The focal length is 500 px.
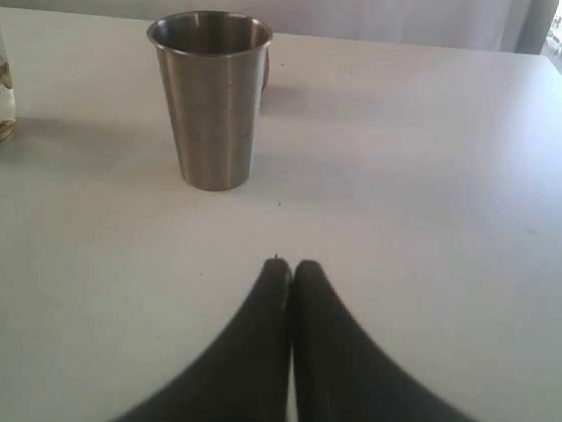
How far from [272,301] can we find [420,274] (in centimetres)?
26.6

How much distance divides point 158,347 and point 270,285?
0.676 ft

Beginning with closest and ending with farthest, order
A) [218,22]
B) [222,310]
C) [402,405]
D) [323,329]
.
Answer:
[402,405] < [323,329] < [222,310] < [218,22]

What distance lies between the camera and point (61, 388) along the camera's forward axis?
27.0 cm

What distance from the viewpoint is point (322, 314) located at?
92 mm

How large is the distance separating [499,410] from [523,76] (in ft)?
1.605

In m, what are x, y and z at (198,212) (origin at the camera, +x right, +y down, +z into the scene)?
(-0.064, 0.001, 0.385)

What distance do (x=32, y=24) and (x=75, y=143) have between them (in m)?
0.353

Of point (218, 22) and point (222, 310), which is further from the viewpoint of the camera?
point (218, 22)

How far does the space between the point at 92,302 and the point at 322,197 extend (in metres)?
0.188

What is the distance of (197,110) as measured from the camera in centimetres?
34.7

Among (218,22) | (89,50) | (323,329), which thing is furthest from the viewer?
(89,50)

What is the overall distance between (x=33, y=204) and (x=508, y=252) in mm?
355

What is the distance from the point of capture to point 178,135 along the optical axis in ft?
1.255

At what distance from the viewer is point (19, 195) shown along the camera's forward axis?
0.394m

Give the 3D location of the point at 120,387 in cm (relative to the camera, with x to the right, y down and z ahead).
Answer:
(-8.4, 9.2, 27.1)

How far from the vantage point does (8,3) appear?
29.57 inches

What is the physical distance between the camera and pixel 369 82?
59.2 cm

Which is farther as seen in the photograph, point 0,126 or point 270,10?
point 270,10

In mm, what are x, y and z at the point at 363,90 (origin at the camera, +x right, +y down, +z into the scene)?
(97, -141, 573)

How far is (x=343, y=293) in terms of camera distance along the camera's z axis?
327 mm

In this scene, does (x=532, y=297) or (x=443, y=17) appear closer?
(x=532, y=297)

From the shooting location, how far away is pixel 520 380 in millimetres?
283
